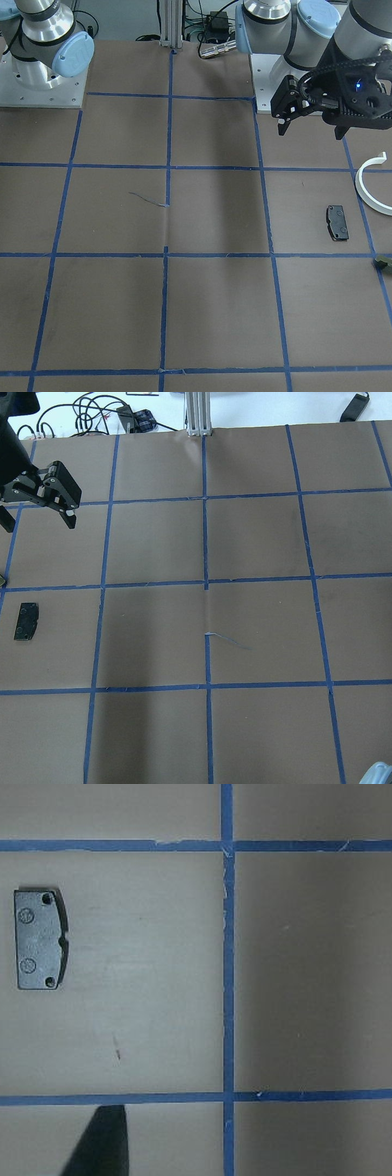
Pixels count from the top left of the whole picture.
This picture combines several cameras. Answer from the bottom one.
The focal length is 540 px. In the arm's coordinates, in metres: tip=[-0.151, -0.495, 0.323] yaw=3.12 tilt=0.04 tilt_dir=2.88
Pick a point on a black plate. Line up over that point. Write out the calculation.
Black plate: pixel (41, 936)
Spot straight below the gripper: (246, 938)
Offset right in the picture ≈ -0.180 m
Offset up in the picture ≈ 0.007 m
Picture right, in the arm's axes = (cos(yaw), sin(yaw)) = (cos(3.12), sin(3.12)) = (-1.000, 0.022)
Picture up, in the arm's axes = (-sin(yaw), cos(yaw)) = (-0.022, -1.000)
Move = offset right * picture right + offset up * picture up = -0.180 * (-1.000, 0.022) + 0.007 * (-0.022, -1.000) = (0.180, -0.011) m
New position = tip + move = (-0.151, -0.495) + (0.180, -0.011) = (0.029, -0.506) m
Length of the move = sqrt(0.180^2 + (-0.011)^2) = 0.180 m
Lined up before moving (within 0.02 m)? 0.180 >= 0.02, so no
